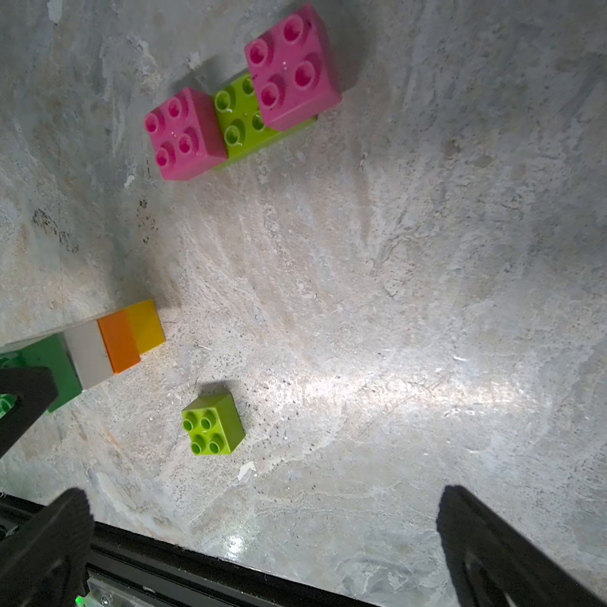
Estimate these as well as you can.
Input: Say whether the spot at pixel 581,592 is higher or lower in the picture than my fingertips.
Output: Lower
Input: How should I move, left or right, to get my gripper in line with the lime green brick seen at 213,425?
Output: Left
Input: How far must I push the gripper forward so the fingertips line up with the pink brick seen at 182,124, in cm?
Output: About 13.0 centimeters
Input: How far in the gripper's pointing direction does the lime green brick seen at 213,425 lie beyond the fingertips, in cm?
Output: About 10.7 centimeters
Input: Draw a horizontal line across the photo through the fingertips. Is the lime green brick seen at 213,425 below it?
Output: No
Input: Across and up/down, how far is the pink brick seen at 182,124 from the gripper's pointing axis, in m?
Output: 0.040 meters left, then 0.086 meters up
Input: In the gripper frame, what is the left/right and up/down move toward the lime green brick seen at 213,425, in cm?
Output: 3.0 centimeters left, then 7.6 centimeters down
